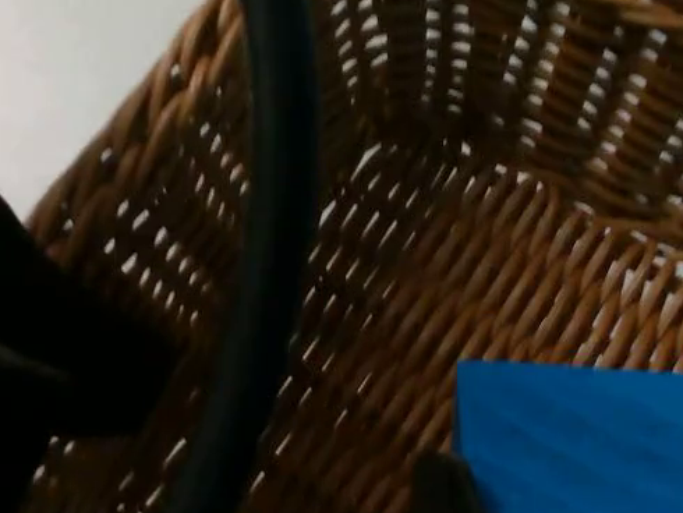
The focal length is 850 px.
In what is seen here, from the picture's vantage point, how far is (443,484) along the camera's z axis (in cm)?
10.5

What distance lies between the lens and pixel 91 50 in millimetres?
374

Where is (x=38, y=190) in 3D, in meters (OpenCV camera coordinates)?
(-0.124, -0.027, 0.347)

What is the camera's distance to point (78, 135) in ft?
1.170

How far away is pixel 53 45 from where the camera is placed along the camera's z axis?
0.374 meters

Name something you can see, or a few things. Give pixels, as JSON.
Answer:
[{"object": "cube", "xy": [618, 460]}]

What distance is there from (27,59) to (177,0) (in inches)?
2.77

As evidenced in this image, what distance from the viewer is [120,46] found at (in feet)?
1.230

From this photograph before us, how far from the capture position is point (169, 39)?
37.6cm

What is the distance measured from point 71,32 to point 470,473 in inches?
12.86

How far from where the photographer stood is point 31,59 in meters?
0.371

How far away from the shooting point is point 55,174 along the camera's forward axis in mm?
349

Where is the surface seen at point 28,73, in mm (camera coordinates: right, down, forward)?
(-135, -79, 369)
